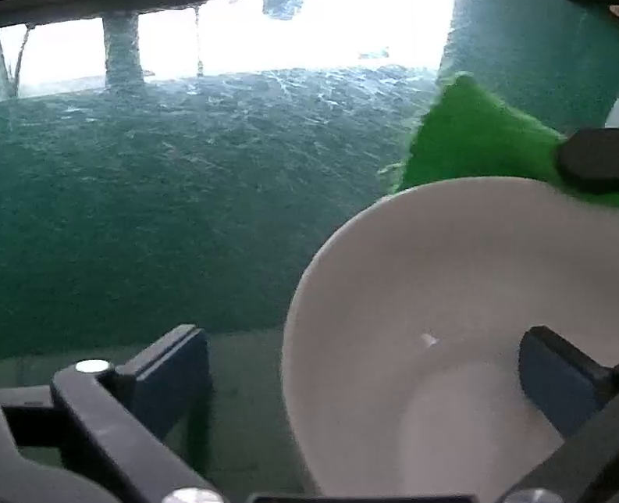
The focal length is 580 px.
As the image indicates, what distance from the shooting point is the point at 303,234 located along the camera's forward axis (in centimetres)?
20.7

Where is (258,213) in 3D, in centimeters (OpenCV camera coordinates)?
(-1.9, -1.4, 21.5)

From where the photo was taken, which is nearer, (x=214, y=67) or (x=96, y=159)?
(x=96, y=159)

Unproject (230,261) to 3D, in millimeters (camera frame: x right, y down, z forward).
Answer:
(-27, 4, 197)

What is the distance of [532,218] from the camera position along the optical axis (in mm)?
153

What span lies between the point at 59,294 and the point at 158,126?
3.99 inches

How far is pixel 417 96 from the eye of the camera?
0.28 metres

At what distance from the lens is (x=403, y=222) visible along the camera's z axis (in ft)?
0.49

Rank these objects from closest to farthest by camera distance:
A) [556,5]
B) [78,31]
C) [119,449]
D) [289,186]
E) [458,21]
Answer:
[119,449] < [289,186] < [78,31] < [458,21] < [556,5]

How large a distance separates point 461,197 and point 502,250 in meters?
0.02

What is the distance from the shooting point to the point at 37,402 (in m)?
0.09

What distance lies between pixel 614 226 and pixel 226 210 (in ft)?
0.44

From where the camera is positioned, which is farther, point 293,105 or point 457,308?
point 293,105

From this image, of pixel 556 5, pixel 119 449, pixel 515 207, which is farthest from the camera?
pixel 556 5

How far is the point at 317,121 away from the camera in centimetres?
26.0

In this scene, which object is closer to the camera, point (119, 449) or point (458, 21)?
point (119, 449)

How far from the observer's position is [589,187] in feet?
0.48

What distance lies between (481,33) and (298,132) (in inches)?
6.79

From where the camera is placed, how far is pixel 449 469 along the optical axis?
13.3 centimetres

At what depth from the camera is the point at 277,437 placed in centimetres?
15.1

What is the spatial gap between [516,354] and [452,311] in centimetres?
2.2

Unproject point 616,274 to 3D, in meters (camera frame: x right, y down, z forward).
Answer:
(0.087, 0.008, 0.149)
